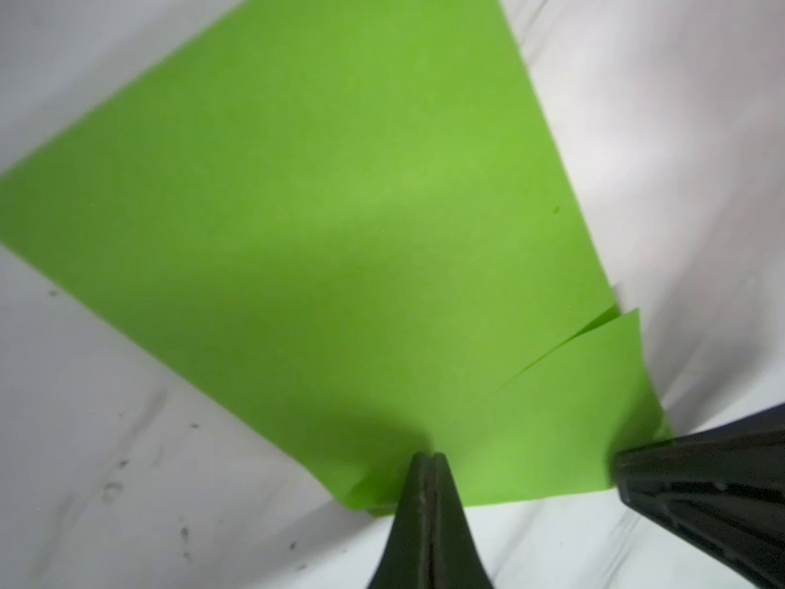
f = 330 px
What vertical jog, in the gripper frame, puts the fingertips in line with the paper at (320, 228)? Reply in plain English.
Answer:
The gripper's vertical error to the paper at (320, 228), expressed in its own frame, is 2.5 inches up.
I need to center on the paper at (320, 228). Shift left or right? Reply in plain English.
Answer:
Compared with the jaws, the paper at (320, 228) is off to the left.
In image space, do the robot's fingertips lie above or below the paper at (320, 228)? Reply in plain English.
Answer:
In the photo, the robot's fingertips are below the paper at (320, 228).
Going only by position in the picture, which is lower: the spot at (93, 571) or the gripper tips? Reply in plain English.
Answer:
In the picture, the spot at (93, 571) appears lower than the gripper tips.
